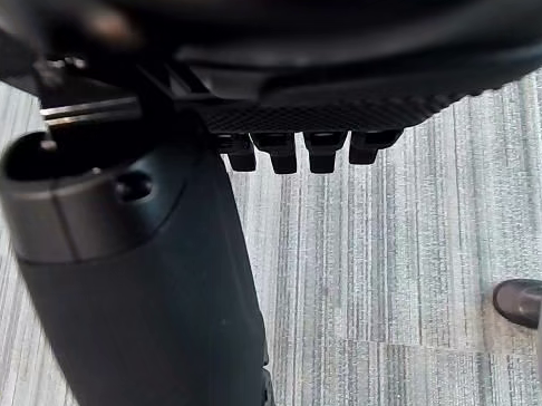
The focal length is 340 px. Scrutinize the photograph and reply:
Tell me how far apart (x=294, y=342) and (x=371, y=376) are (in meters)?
0.13

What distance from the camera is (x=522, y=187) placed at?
0.49 metres

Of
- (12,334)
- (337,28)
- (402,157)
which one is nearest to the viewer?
(337,28)

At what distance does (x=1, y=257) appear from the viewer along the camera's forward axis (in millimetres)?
917

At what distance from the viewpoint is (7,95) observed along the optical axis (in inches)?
44.61

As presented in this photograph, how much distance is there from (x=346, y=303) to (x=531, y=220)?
0.30 metres

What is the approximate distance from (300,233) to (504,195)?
1.067 ft

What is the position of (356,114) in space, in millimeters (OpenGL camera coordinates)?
(16, 16, -63)

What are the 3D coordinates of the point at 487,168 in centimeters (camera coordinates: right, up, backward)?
(33.9, 5.3, -51.6)

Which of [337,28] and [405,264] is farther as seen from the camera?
[405,264]

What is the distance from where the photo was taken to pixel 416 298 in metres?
0.51

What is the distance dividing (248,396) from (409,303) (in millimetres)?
499

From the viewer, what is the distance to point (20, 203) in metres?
0.04

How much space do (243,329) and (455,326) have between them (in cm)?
51.7

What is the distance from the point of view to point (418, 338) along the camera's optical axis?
0.49m

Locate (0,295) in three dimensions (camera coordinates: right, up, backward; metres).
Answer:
(-0.687, -0.235, -0.878)

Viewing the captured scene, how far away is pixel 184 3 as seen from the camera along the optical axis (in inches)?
1.60

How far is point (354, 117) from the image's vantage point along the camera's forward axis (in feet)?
0.21

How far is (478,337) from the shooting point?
46.2 cm

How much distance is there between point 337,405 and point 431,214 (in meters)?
0.33

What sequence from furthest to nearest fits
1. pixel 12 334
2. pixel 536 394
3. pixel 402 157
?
pixel 12 334
pixel 402 157
pixel 536 394

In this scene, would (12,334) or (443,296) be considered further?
(12,334)

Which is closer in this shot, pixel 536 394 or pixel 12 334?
pixel 536 394
